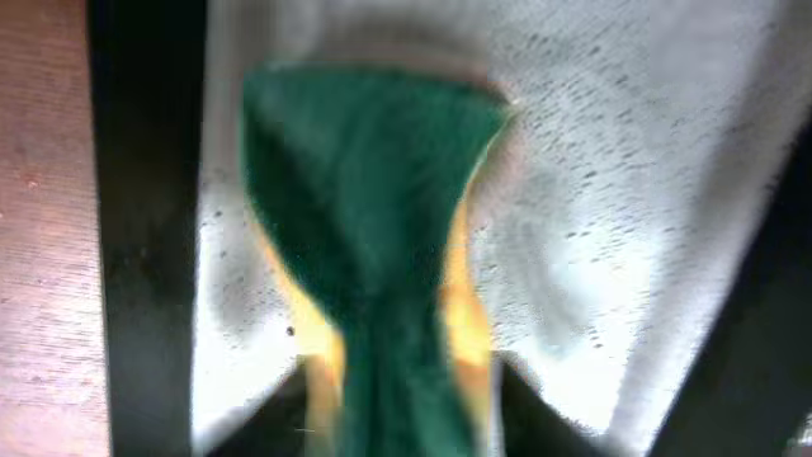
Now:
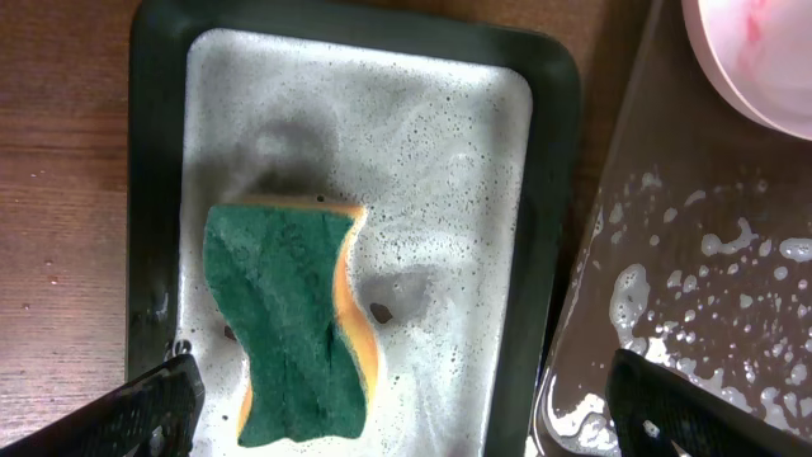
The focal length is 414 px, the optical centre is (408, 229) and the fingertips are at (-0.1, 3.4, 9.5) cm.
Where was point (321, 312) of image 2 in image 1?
[424, 278]
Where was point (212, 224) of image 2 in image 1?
[250, 104]
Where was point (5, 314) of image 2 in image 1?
out of view
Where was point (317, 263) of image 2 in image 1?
[430, 193]
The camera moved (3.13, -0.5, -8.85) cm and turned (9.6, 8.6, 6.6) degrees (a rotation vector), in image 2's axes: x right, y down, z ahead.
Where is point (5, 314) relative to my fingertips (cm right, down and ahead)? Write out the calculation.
Match in image 1: out of view, so can't triangulate
Estimated depth ~ 20.7 cm
Right of the camera ~ -20.4 cm
Down from the camera ~ 4.3 cm
From the fingertips = (right, down, depth) - fingertips = (-20.4, 4.3, 20.7) - (-0.1, 3.4, 9.5) = (-20.3, 0.9, 11.2) cm
Would closing now pinch that exact spot? no
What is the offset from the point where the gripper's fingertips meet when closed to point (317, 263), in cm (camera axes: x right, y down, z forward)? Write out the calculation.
Match in image 1: (430, 193)
Lens distortion: small
Without the rotation = (430, 193) rotated by (-9.6, -8.6, -6.6) degrees = (367, 264)
Shift in x = 367 - 317 = 50 px
Pixels from centre = 367 - 408 = -41 px
Depth = (focal length * move right - pixels from centre * move ahead) / shift = (414 * 3.13 - (-41) * (-8.85)) / 50 = (1295.82 - 362.85) / 50 = 932.97 / 50 = 18.7 cm
Right of the camera = (x - centre x) * depth / focal length = (317 - 408) * 18.7 / 414 = -4.1 cm
Down from the camera = (y - centre y) * depth / focal length = (263 - 229) * 18.7 / 414 = 1.5 cm
From the fingertips = (right, down, depth) - fingertips = (-4.1, 1.5, 18.7) - (-0.1, 3.4, 9.5) = (-4.0, -1.9, 9.2) cm
Would closing now pinch that exact spot? no
